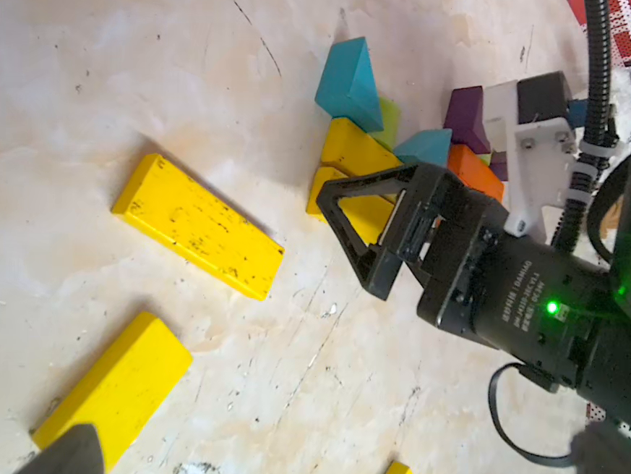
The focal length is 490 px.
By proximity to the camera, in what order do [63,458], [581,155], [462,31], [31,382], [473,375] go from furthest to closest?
[473,375], [462,31], [581,155], [31,382], [63,458]

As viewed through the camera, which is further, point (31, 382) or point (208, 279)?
point (208, 279)

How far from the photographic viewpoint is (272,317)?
0.966 feet

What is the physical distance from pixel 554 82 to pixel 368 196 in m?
0.121

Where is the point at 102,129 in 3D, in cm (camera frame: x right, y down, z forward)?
(-9.4, -4.6, 21.6)

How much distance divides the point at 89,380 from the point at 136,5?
0.512 feet

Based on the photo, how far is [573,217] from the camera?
254 millimetres

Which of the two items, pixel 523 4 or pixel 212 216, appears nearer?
pixel 212 216

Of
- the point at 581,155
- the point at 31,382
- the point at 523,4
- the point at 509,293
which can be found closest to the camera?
the point at 31,382

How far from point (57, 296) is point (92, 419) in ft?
0.159

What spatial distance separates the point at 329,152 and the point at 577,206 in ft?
0.478

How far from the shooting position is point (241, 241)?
25.7cm

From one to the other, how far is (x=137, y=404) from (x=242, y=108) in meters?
0.145

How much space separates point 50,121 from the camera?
0.202 meters

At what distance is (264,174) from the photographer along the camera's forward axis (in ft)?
0.927

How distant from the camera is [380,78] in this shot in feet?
1.160

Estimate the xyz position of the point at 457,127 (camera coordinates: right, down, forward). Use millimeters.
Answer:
(125, -90, 412)

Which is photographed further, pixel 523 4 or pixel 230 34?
pixel 523 4

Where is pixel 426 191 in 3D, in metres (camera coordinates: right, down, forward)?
(0.053, -0.021, 0.229)

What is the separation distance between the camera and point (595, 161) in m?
0.254

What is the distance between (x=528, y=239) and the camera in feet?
0.827

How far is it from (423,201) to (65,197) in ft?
0.517

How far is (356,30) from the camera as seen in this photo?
33.0cm
